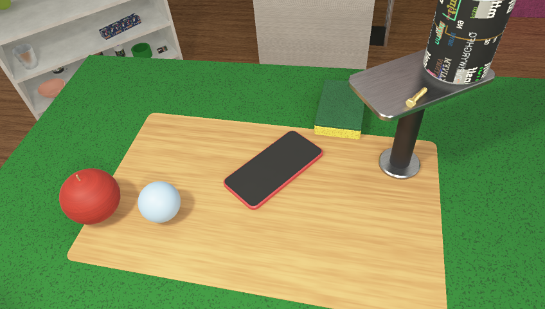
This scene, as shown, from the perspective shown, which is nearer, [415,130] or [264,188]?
[415,130]

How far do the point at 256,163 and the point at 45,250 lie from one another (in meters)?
0.314

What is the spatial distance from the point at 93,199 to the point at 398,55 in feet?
6.887

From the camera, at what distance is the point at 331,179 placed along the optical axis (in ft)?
1.998

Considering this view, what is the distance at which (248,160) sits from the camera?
644 millimetres

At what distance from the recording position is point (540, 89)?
70.8 centimetres

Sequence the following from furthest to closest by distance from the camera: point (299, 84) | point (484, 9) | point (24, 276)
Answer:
point (299, 84), point (24, 276), point (484, 9)

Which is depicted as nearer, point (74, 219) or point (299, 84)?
point (74, 219)

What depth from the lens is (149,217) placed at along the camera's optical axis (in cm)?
54.7

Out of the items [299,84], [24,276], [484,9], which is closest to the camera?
[484,9]

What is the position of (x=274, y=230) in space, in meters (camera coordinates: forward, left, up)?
(0.557, -0.003, -0.103)

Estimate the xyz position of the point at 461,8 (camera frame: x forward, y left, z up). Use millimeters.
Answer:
(416, -190, 147)

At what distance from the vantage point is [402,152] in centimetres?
57.9

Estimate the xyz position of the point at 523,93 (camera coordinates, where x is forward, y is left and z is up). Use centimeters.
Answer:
(70.5, -42.9, 10.4)

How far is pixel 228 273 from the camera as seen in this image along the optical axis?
521 mm

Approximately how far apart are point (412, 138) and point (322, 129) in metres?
0.150

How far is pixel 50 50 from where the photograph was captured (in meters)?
1.889

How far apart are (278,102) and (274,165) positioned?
15.5 centimetres

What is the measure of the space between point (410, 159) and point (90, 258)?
471 mm

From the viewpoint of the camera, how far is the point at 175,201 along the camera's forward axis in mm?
552

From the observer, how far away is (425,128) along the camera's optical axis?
2.183ft

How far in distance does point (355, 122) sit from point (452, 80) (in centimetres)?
19.2

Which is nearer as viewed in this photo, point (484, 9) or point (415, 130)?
point (484, 9)
